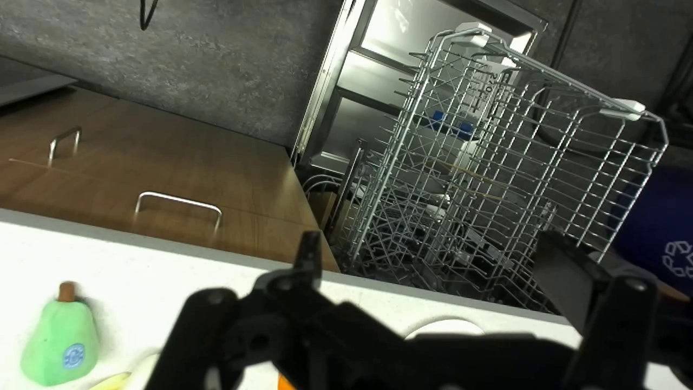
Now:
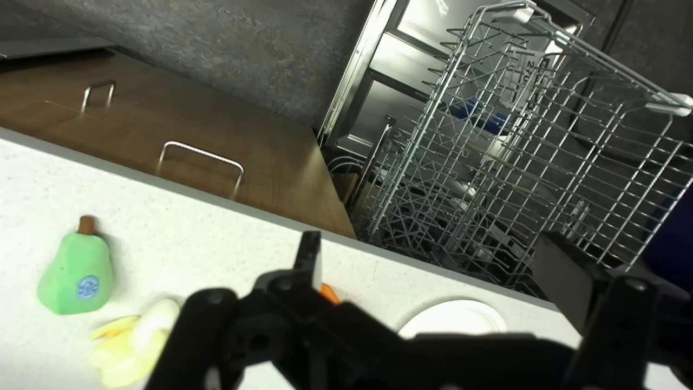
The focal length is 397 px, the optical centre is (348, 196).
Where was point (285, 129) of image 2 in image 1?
[258, 153]
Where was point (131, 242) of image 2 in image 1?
[114, 302]
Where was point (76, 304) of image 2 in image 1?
[63, 374]
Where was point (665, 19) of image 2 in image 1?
[612, 18]
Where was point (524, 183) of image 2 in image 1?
[494, 191]
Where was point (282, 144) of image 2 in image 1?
[256, 172]
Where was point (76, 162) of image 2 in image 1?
[50, 231]
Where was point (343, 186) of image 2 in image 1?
[320, 206]
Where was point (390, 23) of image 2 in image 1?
[353, 41]
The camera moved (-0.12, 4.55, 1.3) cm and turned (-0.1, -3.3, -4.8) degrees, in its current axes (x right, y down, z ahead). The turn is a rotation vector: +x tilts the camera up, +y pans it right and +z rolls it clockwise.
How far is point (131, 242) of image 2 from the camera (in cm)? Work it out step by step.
Match in image 1: (114, 302)
Lens distortion: small
Without the rotation = (114, 302) rotated by (0.1, 3.3, 4.8) degrees = (136, 280)
Parallax in y = 280 - 242 = 38 px
Pixels from centre = 280 - 196 = 84 px
Depth = (focal length * move down - pixels from centre * move ahead) / parallax = (397 * 4.55 - 84 * 1.3) / 38 = (1806.35 - 109.2) / 38 = 1697.15 / 38 = 44.7 cm
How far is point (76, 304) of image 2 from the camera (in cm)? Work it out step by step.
Match in image 1: (63, 374)
Lens distortion: small
Without the rotation = (63, 374) rotated by (0.1, 3.3, 4.8) degrees = (83, 344)
Parallax in y = 344 - 304 = 40 px
Pixels from centre = 344 - 196 = 148 px
Depth = (focal length * move down - pixels from centre * move ahead) / parallax = (397 * 4.55 - 148 * 1.3) / 40 = (1806.35 - 192.4) / 40 = 1613.95 / 40 = 40.3 cm
